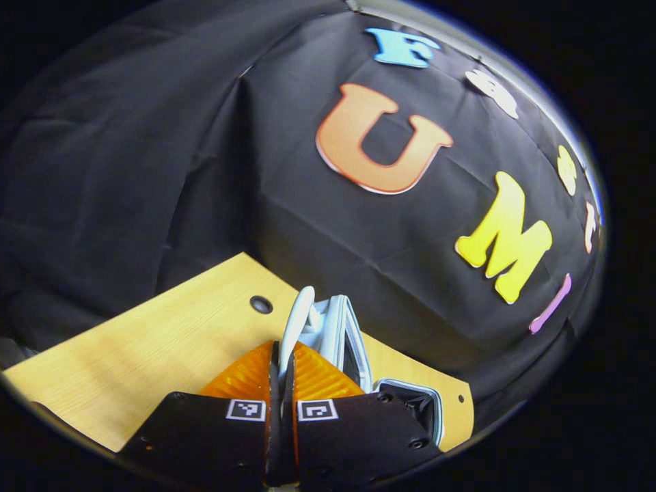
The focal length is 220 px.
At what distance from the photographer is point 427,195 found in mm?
453

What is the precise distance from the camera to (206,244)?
0.544m

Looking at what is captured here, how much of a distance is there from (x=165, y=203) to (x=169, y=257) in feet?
0.689

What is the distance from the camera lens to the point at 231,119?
0.406 m

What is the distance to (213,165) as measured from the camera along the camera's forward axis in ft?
1.493

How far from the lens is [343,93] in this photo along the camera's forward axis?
1.362ft

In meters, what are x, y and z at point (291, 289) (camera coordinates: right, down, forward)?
(-0.090, 0.124, 0.529)

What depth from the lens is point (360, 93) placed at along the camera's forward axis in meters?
0.411

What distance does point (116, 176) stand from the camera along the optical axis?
0.293 meters

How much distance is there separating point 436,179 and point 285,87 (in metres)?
0.434

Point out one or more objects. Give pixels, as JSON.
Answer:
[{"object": "pale blue hard-shell suitcase", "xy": [329, 329]}]

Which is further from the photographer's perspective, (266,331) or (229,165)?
(229,165)

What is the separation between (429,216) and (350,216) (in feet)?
0.619

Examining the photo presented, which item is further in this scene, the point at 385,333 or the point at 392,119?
the point at 385,333

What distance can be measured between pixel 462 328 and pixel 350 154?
61.1 centimetres

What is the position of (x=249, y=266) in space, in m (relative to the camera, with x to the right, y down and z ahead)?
(-0.192, 0.059, 0.503)

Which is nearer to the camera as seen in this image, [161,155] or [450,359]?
[161,155]

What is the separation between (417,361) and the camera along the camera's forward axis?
562 millimetres
